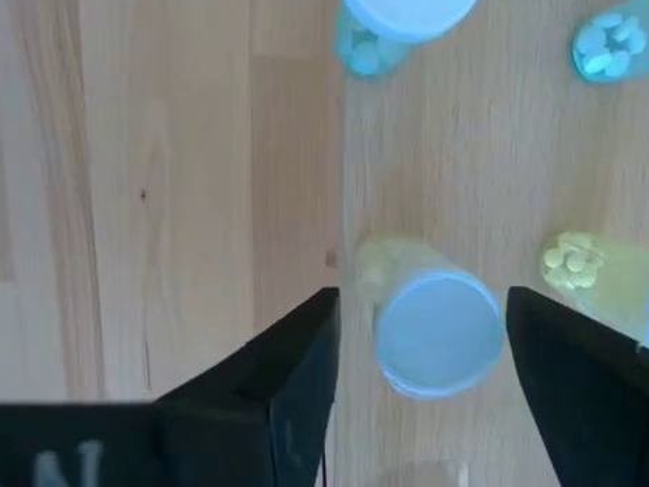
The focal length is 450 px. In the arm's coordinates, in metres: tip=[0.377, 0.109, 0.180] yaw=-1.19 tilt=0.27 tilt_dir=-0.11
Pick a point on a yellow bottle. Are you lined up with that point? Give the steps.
Yellow bottle: at (438, 334)
Where the gripper would land: (416, 310)
Error right in the image: about 0.000 m
Error up in the image: about 0.001 m
Image right, in the arm's axes = (cos(yaw), sin(yaw)) = (cos(-1.19), sin(-1.19)) = (0.372, -0.928)
Image up, in the arm's axes = (-sin(yaw), cos(yaw)) = (0.928, 0.372)
Move = error right * image right + error up * image up = 0.000 * (0.372, -0.928) + 0.001 * (0.928, 0.372) = (0.001, 0.000) m
Goal = tip + move = (0.377, 0.109) + (0.001, 0.000) = (0.378, 0.109) m
Length of the move = sqrt(0.001^2 + 0.000^2) = 0.001 m
Lined up (within 0.02 m)? 0.001 < 0.02, so yes
